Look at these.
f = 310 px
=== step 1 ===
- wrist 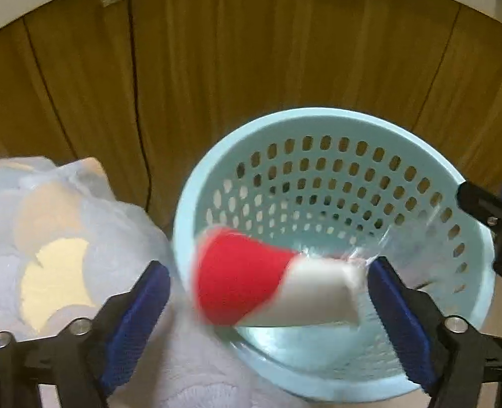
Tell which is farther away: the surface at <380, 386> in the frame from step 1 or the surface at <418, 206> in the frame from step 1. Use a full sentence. Comparing how far the surface at <380, 386> in the frame from step 1 and the surface at <418, 206> in the frame from step 1 are from the camera, the farther is the surface at <418, 206> in the frame from step 1.
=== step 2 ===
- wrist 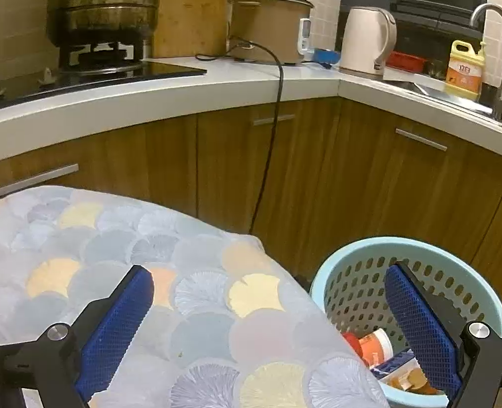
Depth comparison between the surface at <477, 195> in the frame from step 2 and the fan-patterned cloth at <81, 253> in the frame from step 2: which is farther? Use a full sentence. Between the surface at <477, 195> in the frame from step 2 and the fan-patterned cloth at <81, 253> in the frame from step 2, the greater distance from the camera belongs to the surface at <477, 195> in the frame from step 2.
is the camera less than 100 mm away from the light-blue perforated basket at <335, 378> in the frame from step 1 no
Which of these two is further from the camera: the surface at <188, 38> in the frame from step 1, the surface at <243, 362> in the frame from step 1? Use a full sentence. Depth comparison of the surface at <188, 38> in the frame from step 1 and the surface at <243, 362> in the frame from step 1: the farther is the surface at <188, 38> in the frame from step 1.
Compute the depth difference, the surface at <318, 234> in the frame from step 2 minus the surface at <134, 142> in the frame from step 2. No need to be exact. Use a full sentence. The depth of the surface at <318, 234> in the frame from step 2 exceeds that of the surface at <134, 142> in the frame from step 2 by 553 mm.
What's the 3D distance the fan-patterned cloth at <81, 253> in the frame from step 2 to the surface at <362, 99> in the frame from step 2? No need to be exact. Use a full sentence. The fan-patterned cloth at <81, 253> in the frame from step 2 and the surface at <362, 99> in the frame from step 2 are 727 mm apart.
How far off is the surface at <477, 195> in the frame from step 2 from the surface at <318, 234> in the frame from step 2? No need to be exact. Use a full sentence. As the crow flies, the surface at <318, 234> in the frame from step 2 to the surface at <477, 195> in the frame from step 2 is 535 mm.
